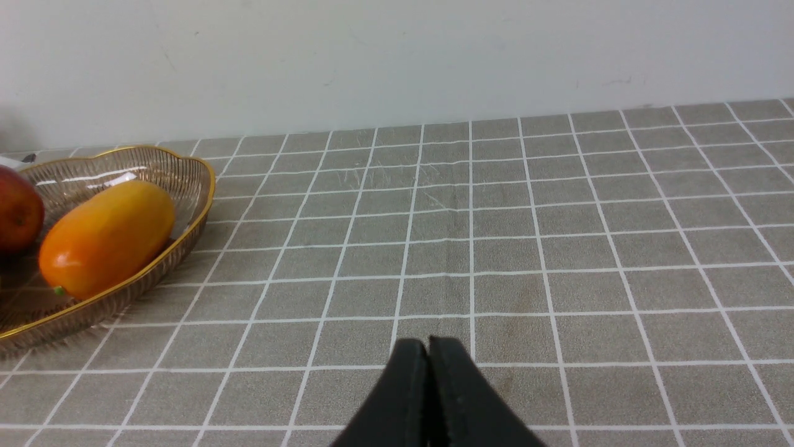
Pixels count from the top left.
The orange fruit located at (105, 236) — real length?
4.2 inches
If I'm looking through this camera, how far away is the orange fruit located at (105, 236)?
14.6 inches
